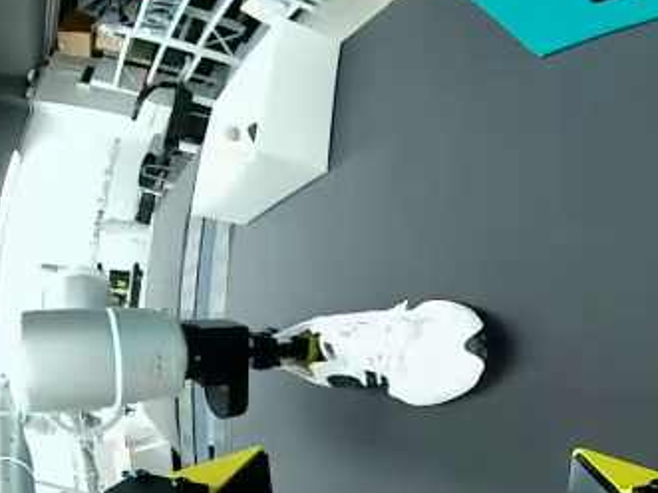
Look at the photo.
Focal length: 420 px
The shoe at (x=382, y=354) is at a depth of 416 mm.
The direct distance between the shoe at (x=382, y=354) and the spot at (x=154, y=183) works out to 3739 mm.
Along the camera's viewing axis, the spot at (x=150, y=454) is 3956 mm out.
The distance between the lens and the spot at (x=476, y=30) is 484 mm.
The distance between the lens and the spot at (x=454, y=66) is 506 mm.
